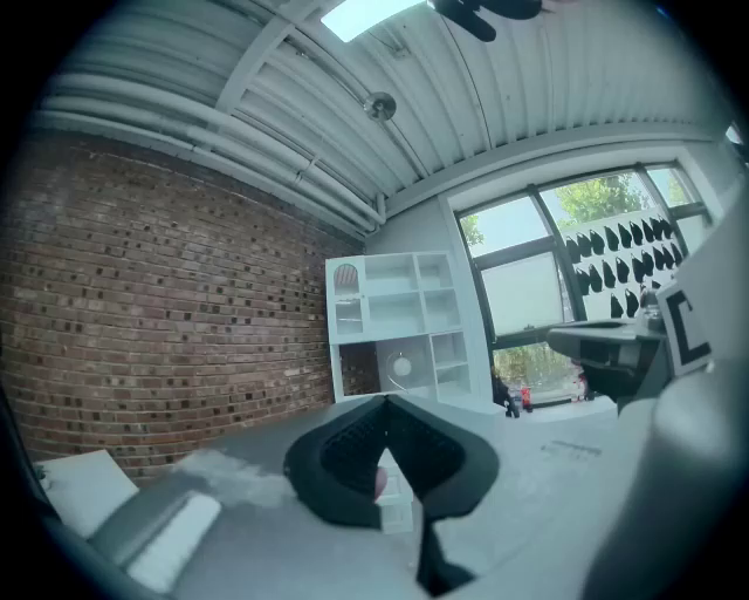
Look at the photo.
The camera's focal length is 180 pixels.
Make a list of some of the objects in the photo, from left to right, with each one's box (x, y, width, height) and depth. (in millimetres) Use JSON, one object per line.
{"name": "white shelf unit", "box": [327, 252, 145, 151], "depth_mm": 1471}
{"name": "round white object", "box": [393, 356, 19, 21], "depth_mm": 1207}

